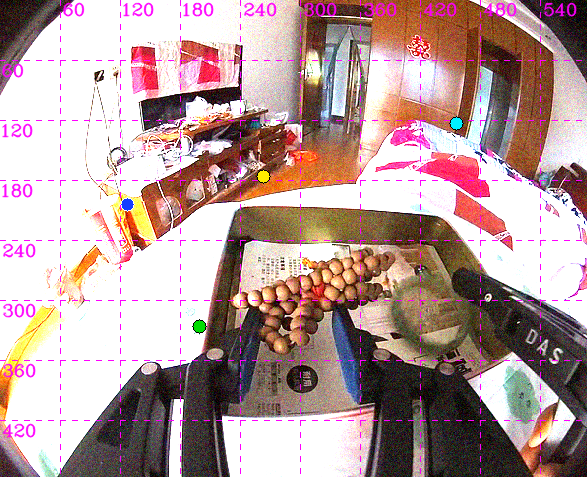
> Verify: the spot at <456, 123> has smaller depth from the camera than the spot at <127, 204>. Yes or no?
No.
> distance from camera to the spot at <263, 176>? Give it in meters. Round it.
1.7 m.
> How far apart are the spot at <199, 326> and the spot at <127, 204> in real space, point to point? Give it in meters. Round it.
1.1 m.
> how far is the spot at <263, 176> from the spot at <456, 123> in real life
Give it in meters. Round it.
2.5 m.
